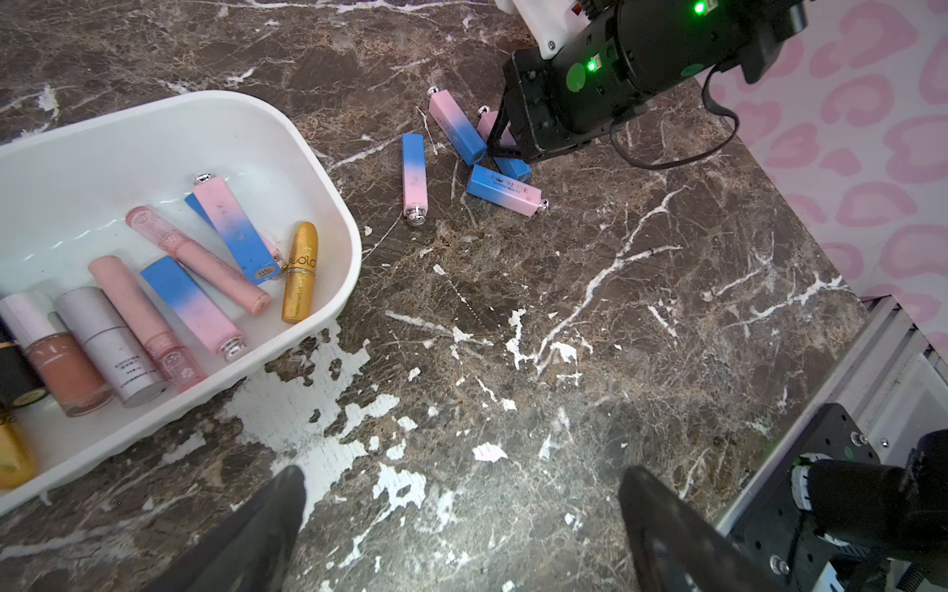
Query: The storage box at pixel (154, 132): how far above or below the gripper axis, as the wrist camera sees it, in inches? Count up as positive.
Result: 3.1
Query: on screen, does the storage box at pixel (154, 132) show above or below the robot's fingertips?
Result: above
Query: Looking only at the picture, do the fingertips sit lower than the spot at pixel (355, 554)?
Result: no
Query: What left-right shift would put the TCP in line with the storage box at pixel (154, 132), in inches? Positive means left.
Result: 7.8
